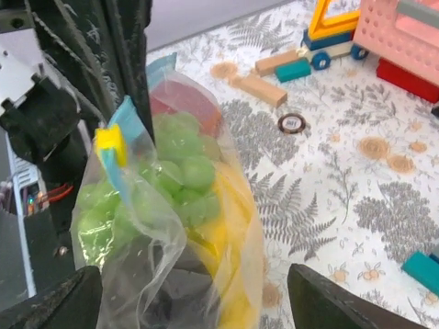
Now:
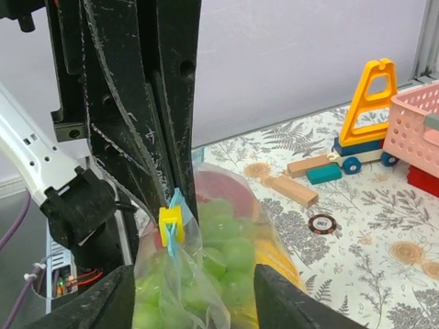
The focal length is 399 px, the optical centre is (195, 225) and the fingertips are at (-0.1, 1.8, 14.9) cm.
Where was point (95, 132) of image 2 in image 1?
[37, 24]
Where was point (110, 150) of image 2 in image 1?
[58, 46]
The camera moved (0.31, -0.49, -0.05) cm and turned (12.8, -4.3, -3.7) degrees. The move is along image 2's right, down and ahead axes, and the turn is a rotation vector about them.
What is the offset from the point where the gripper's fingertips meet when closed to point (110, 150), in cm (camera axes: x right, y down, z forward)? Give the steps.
In image 1: (58, 46)
Lens distortion: small
With the camera's turn undone = (58, 46) rotated by (-12.8, 4.3, 3.7) degrees = (107, 141)
Parallax in y = 141 - 150 = -9 px, too small to triangulate
Depth by eye ≈ 21.8 cm
Right of the camera = (x - centre x) × depth / focal length = (110 - 195) × 21.8 / 399 = -4.6 cm
Down from the camera = (y - centre y) × depth / focal length = (150 - 225) × 21.8 / 399 = -4.1 cm
Offset = (right, down, depth) - fingertips = (-4.6, -4.1, 21.8) - (-0.1, 1.8, 14.9) = (-4.5, -5.9, 6.9) cm
Between the fingers? no
